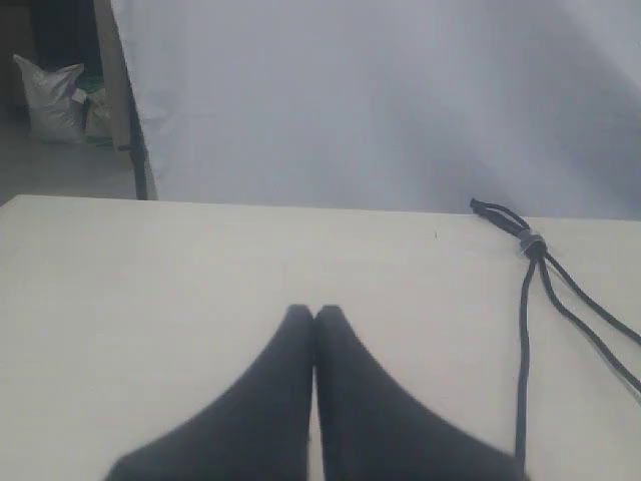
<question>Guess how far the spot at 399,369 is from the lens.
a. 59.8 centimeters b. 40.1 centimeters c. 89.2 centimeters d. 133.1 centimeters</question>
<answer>b. 40.1 centimeters</answer>
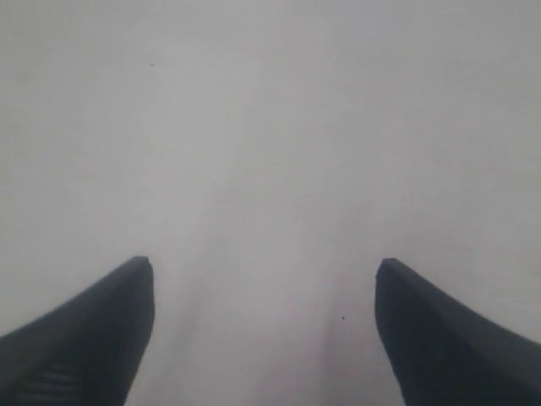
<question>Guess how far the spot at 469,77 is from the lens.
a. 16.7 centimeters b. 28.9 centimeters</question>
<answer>b. 28.9 centimeters</answer>
